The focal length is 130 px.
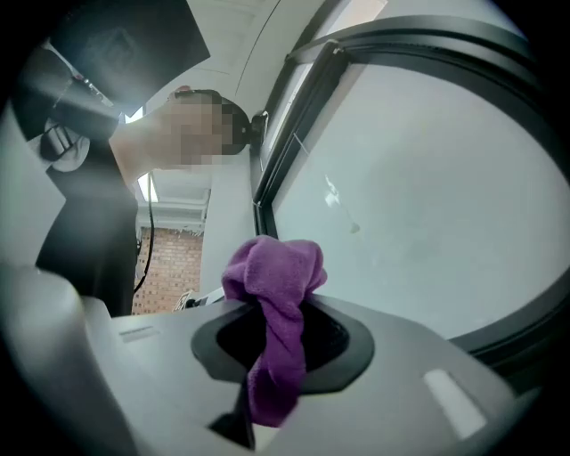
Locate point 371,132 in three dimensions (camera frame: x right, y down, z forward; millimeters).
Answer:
(215, -236, 262)

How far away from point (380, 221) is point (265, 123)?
1.282 m

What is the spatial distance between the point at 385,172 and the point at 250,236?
2.163ft

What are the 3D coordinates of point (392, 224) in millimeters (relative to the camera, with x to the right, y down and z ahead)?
(213, -3, 229)

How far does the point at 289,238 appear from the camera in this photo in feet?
1.905

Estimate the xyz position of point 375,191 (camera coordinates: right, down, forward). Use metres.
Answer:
(0.200, -0.079, 0.265)

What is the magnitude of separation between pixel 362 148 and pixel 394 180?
0.125 m

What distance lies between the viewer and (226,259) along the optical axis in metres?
0.622

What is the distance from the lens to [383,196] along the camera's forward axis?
24.8 centimetres

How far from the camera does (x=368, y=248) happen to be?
0.274 m

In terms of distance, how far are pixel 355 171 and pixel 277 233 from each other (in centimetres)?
46.5

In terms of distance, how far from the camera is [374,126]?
0.253m

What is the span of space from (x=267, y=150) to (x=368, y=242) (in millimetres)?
1021

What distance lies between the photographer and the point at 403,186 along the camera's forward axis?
0.210 meters

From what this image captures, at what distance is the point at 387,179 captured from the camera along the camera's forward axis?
23.8cm

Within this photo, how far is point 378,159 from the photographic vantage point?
25.4 centimetres

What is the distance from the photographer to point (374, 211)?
0.266 meters
